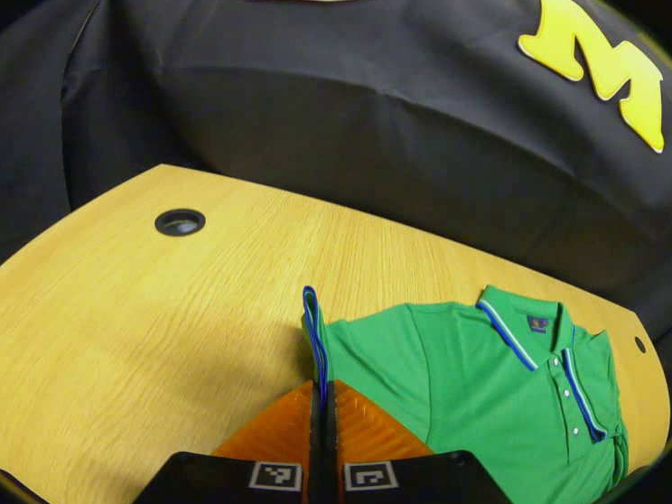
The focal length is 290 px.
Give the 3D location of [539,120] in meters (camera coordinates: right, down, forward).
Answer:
(0.255, -0.191, 0.258)

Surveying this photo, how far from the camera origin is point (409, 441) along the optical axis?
81 millimetres

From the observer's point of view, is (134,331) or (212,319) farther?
(212,319)

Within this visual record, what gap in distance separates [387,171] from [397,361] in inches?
9.94

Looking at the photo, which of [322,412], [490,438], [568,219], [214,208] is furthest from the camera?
[568,219]

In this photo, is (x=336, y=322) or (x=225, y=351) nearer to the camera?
(x=225, y=351)

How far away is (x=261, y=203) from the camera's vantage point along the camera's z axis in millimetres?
316

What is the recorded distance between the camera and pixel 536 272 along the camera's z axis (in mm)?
366

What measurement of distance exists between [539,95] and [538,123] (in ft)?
0.147

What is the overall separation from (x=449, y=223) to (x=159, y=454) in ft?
1.304

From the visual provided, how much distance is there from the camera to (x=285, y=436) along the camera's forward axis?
86mm

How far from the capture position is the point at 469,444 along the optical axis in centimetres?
12.9

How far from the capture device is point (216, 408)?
0.389 feet

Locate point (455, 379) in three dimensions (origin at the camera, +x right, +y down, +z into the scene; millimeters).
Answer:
(87, 103, 176)

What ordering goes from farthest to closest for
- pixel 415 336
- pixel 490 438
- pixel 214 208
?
pixel 214 208
pixel 415 336
pixel 490 438

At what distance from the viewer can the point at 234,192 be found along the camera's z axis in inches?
12.68

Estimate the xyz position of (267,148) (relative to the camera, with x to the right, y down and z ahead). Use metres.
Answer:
(-0.084, -0.148, 0.335)

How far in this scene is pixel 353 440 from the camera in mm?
84

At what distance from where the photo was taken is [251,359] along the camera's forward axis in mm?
151

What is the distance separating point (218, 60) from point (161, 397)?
39.5cm

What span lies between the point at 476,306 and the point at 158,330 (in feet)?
0.889

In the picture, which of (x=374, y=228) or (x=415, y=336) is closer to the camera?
(x=415, y=336)

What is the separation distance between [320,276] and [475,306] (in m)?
0.156
